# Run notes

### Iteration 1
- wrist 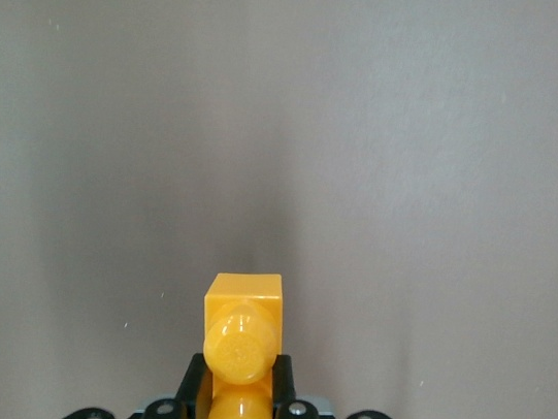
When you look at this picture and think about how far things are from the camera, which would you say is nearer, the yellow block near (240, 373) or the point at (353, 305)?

The yellow block near (240, 373)


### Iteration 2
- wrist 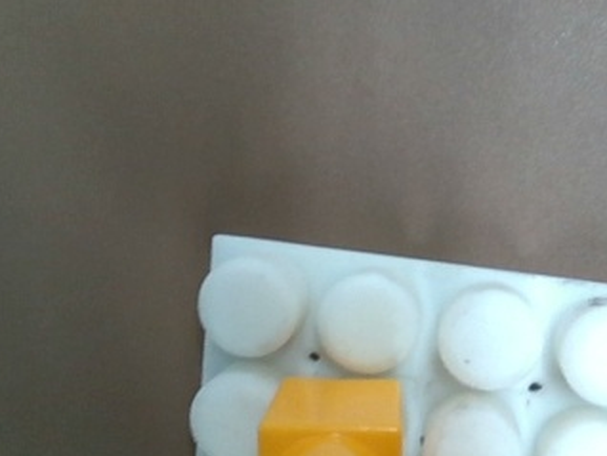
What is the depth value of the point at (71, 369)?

Around 0.227 m

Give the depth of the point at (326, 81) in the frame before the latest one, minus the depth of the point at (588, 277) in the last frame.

0.160 m

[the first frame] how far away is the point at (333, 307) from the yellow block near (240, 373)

Around 0.262 m

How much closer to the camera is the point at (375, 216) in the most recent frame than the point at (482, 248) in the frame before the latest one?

0.152 m

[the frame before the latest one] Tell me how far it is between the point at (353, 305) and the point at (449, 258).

Around 0.097 m

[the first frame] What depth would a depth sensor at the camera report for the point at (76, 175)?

Around 0.401 m

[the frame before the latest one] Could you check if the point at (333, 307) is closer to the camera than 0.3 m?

No

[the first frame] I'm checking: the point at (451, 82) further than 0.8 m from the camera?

No

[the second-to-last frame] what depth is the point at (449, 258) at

Around 0.364 m

